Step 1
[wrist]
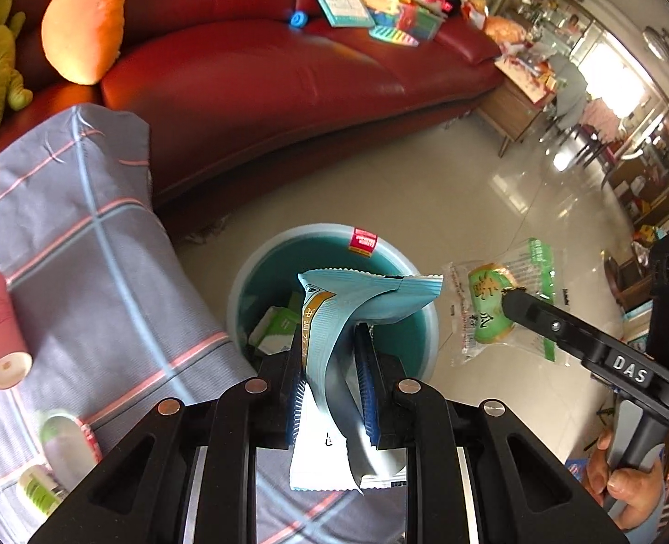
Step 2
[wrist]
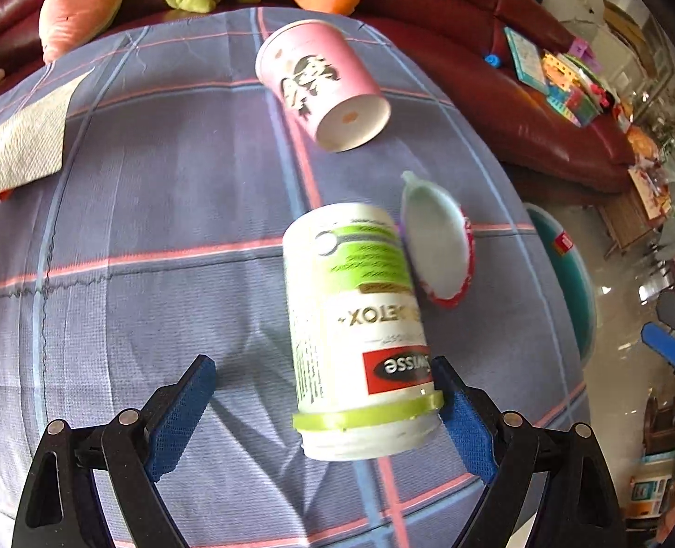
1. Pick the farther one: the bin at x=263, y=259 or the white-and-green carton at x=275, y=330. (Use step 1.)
the white-and-green carton
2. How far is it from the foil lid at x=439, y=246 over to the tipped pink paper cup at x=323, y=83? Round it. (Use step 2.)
11 cm
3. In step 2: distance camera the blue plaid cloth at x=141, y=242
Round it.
12 cm
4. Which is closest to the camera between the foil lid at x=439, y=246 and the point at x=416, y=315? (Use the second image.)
the point at x=416, y=315
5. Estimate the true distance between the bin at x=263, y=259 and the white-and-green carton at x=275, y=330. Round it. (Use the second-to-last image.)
12 cm
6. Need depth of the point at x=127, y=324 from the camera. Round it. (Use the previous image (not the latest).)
17 cm
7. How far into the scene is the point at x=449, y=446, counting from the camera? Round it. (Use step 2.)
12 cm
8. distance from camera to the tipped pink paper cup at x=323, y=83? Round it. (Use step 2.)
14 cm
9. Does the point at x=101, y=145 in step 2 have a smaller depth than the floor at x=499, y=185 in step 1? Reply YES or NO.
YES
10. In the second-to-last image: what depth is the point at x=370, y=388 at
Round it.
8 cm
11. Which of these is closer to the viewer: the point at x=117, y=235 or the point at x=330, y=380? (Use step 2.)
the point at x=330, y=380
